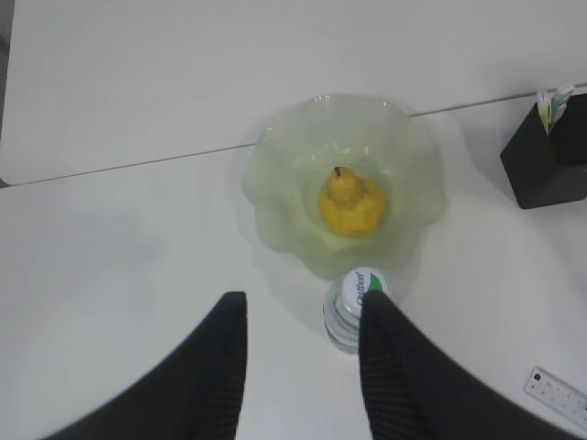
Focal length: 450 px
(1) Is the gripper going to be short of the black pen holder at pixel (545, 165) even after moving 200 millimetres in the direction it points? Yes or no?
Solution: Yes.
(2) Work out how far the gripper fingertips are from the bottle. [mm] Roughly is fine.
Solution: 212
(3) In this picture, the black pen holder is left of the gripper or right?
Solution: right
